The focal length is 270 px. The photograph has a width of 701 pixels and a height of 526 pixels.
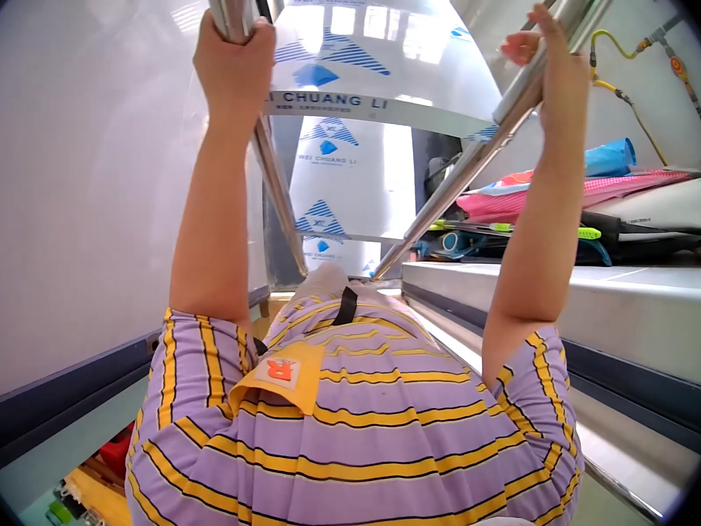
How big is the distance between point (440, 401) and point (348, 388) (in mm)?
91

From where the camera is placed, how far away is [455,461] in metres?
0.17

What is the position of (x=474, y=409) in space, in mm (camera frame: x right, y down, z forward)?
(120, 141, 212)

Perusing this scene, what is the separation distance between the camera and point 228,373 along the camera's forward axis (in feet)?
0.77

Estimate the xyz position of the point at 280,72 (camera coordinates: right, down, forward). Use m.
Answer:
(-0.076, -0.211, 0.240)

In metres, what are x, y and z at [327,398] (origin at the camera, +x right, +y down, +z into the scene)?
(-0.020, 0.125, 0.225)

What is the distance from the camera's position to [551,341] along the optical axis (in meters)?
0.24

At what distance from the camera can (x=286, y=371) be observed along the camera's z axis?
235 mm

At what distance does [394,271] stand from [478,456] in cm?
130.9

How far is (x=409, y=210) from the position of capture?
684 mm

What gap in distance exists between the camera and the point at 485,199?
880 millimetres

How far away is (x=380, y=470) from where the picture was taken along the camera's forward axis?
16.3cm

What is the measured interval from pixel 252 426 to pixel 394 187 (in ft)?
2.10

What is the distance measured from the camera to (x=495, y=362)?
0.27m

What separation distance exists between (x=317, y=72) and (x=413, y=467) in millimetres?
391

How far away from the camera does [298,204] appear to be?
66.5cm
